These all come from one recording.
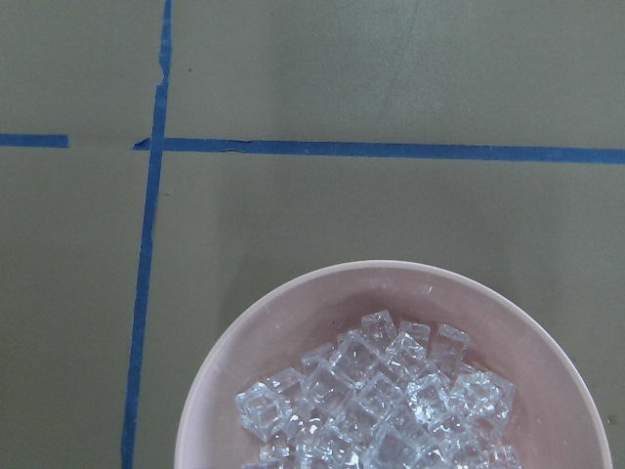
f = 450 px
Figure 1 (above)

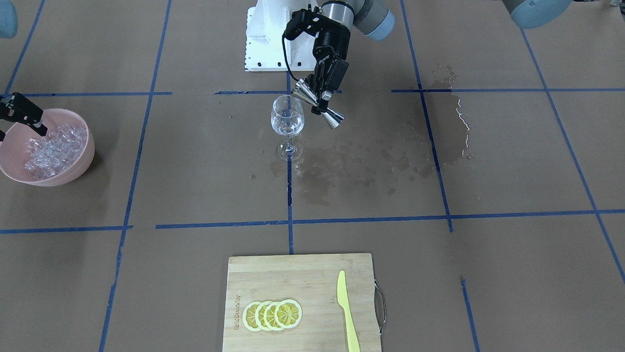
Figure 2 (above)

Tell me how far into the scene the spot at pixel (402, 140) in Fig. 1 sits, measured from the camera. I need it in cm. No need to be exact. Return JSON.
{"result_cm": 32}
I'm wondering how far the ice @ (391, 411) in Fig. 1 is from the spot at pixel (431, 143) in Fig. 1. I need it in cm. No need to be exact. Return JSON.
{"result_cm": 18}
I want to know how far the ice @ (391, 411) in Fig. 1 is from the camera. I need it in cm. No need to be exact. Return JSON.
{"result_cm": 26}
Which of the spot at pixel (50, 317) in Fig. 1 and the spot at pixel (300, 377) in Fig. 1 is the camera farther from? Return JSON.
{"result": "spot at pixel (50, 317) in Fig. 1"}
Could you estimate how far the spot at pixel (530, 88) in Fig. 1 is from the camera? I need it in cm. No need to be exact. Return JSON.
{"result_cm": 32}
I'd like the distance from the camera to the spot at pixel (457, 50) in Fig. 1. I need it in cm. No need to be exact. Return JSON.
{"result_cm": 32}
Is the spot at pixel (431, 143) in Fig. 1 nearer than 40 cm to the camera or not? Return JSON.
{"result": true}
